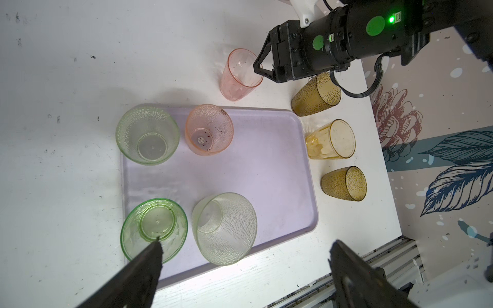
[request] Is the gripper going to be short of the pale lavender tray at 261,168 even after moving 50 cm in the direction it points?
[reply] no
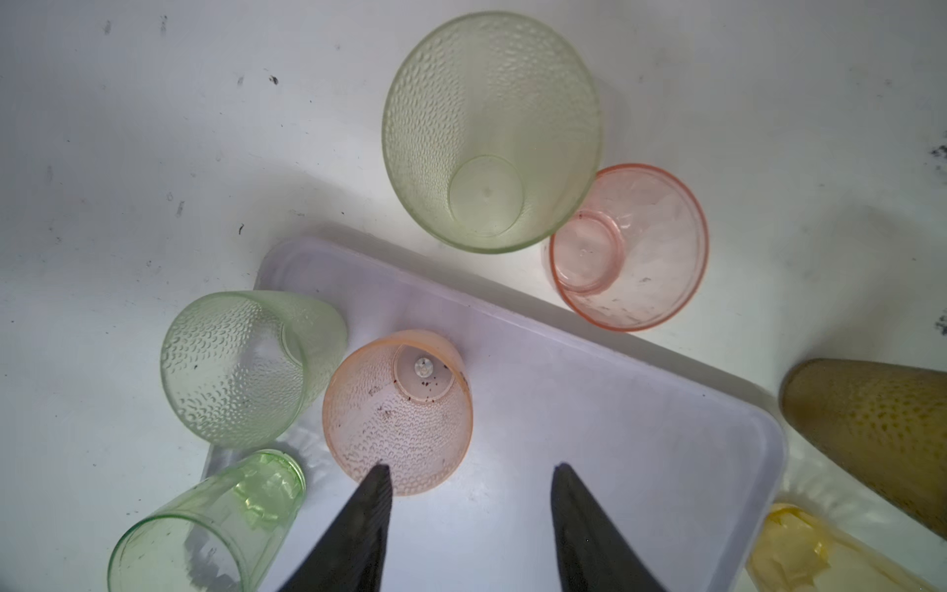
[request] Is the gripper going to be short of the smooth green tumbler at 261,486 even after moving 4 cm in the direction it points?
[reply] yes
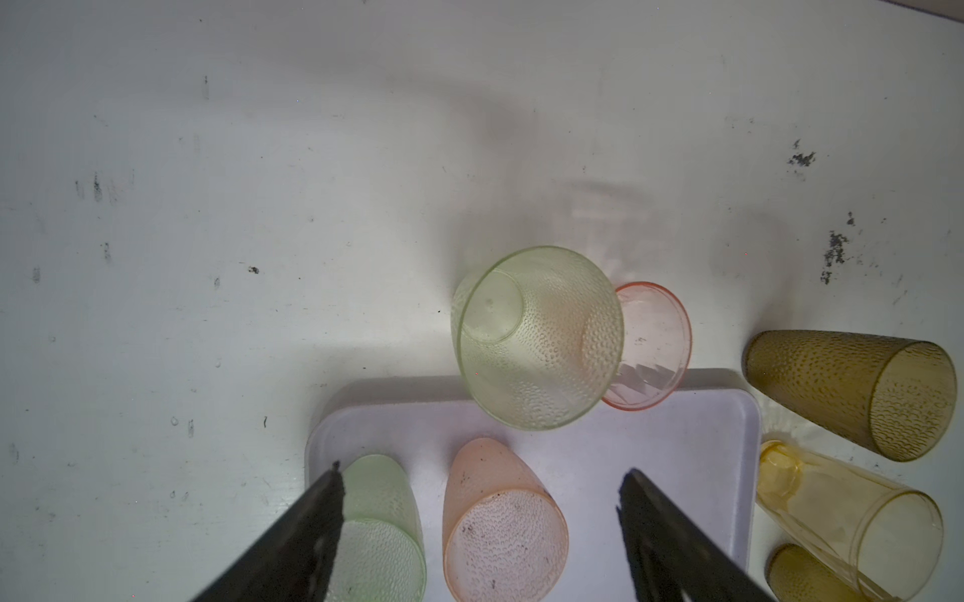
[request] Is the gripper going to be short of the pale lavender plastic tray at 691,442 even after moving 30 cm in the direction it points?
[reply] no
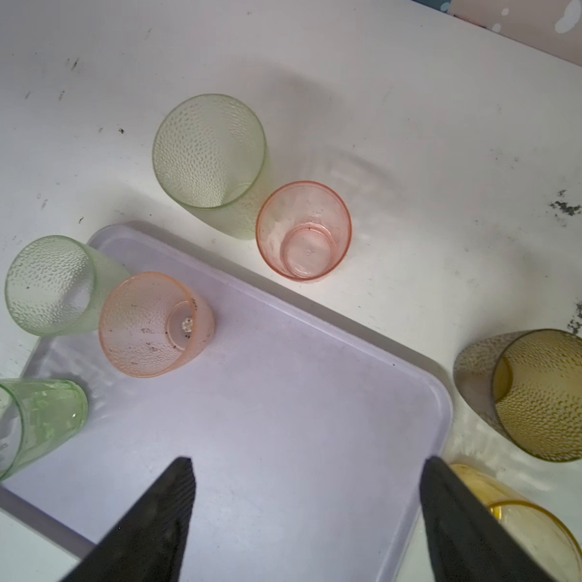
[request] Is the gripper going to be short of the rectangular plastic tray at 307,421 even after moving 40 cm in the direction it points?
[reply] no
